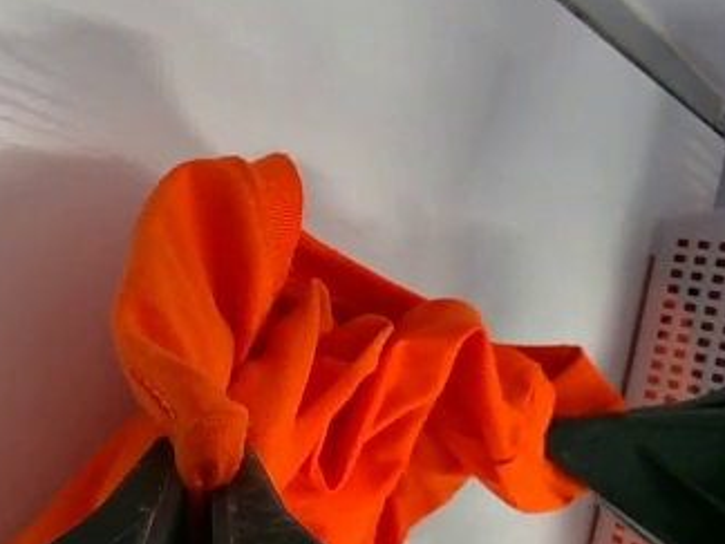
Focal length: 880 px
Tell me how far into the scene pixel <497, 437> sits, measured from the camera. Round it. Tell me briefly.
In camera coordinates, pixel <497, 437> has a depth of 0.29 m.
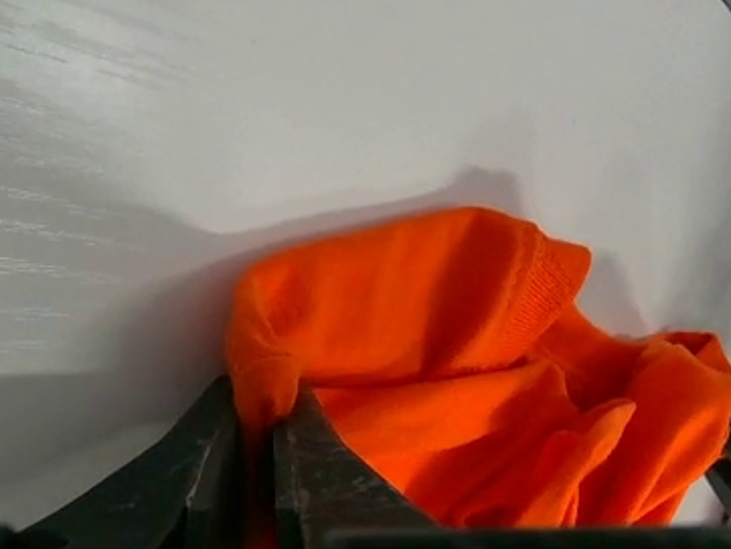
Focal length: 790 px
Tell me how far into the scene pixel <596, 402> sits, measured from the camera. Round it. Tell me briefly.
In camera coordinates, pixel <596, 402> has a depth of 0.25 m.
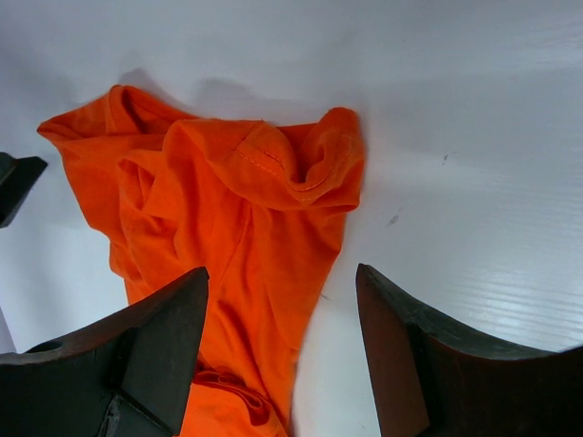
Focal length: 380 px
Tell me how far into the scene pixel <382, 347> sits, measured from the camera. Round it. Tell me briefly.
In camera coordinates, pixel <382, 347> has a depth of 0.11 m.
